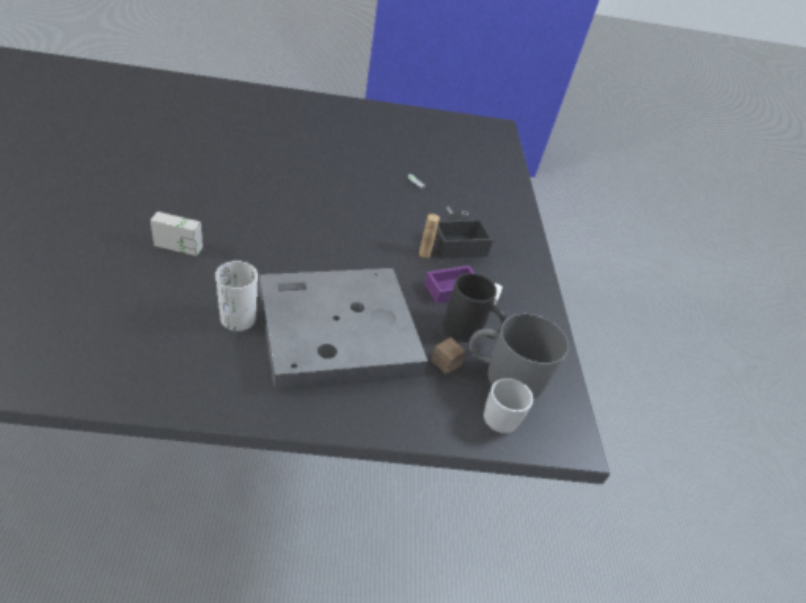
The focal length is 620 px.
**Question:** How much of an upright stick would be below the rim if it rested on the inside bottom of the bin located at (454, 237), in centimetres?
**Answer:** 3 centimetres

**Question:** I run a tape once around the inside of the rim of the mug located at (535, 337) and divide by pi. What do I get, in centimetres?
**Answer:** 9 centimetres

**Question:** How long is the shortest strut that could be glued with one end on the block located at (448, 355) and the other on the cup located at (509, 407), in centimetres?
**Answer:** 7 centimetres

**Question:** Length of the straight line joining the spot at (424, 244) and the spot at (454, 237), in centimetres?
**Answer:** 9 centimetres

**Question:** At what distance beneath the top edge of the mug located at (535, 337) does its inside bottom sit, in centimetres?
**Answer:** 9 centimetres

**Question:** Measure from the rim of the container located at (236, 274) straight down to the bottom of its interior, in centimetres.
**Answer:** 8 centimetres

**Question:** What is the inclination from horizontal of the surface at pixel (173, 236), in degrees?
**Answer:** 90°

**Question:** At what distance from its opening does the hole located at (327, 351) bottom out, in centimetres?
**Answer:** 3 centimetres

